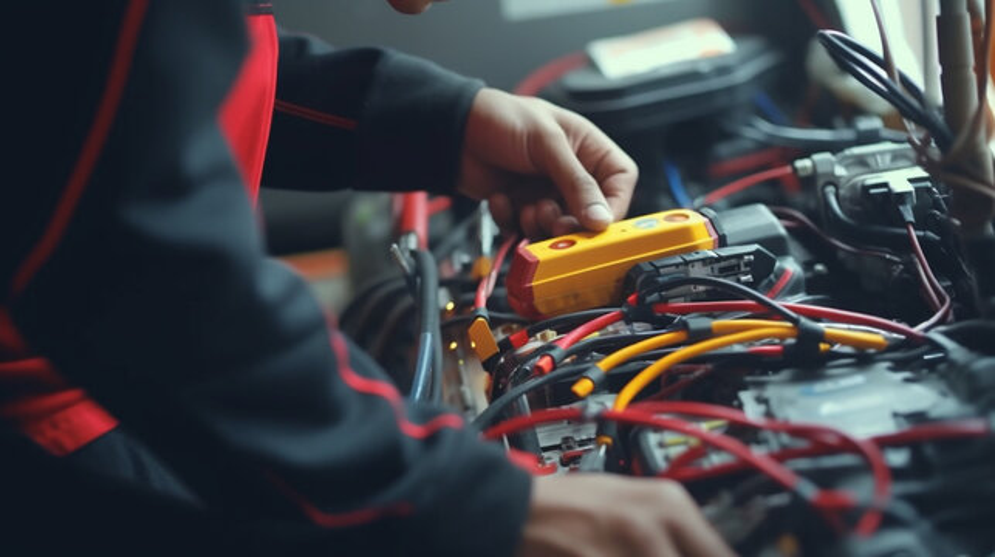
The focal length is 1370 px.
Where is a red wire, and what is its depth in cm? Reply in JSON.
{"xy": [653, 421], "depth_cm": 87.6}
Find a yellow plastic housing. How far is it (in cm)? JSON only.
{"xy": [599, 262], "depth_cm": 105.8}
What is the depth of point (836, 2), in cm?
159.3
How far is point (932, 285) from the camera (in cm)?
100.9
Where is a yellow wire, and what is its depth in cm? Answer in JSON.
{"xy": [723, 328], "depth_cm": 95.6}
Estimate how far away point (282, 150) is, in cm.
120.4
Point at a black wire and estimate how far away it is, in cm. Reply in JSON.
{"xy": [813, 135], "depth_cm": 143.5}
